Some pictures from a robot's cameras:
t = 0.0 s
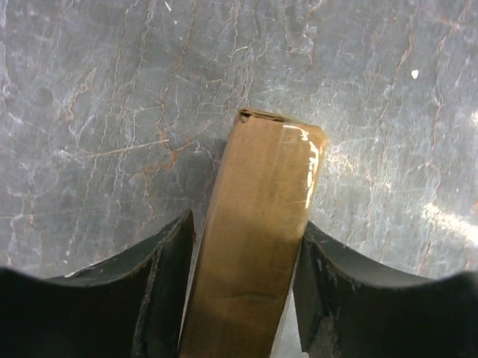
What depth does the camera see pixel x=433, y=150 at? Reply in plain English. In this image, the depth of pixel x=433, y=150 is roughly 10.0 inches.
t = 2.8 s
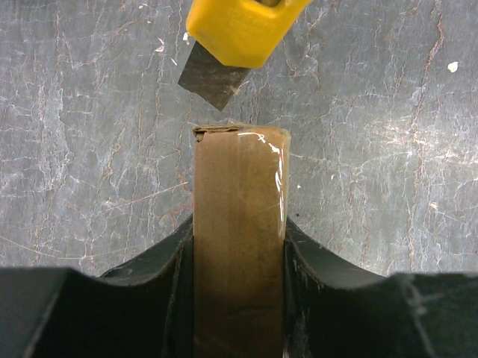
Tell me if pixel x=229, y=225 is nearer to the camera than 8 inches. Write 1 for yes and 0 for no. 1
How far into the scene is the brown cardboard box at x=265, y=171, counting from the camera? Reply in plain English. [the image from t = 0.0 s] The brown cardboard box at x=265, y=171 is at a depth of 4.0 inches.
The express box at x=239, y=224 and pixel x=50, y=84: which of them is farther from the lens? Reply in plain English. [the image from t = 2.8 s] Of the express box at x=239, y=224 and pixel x=50, y=84, the one sitting further away is pixel x=50, y=84.
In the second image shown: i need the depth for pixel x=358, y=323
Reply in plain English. In camera coordinates, pixel x=358, y=323 has a depth of 2.1 inches.
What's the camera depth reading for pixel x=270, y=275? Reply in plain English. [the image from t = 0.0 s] The range from the camera to pixel x=270, y=275 is 4.1 inches.
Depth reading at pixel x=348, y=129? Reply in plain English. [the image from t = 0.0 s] From where the picture was taken, pixel x=348, y=129 is about 9.6 inches away.
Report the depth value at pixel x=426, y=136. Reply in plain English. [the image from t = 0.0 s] Along the camera's viewing axis, pixel x=426, y=136 is 10.0 inches out.
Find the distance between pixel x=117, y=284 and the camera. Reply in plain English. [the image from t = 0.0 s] Pixel x=117, y=284 appears at a camera distance of 2.4 inches.
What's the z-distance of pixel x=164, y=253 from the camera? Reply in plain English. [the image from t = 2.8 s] Looking through the camera, pixel x=164, y=253 is about 3.6 inches away.
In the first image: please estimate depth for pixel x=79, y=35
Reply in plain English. Along the camera's viewing axis, pixel x=79, y=35 is 8.6 inches out.
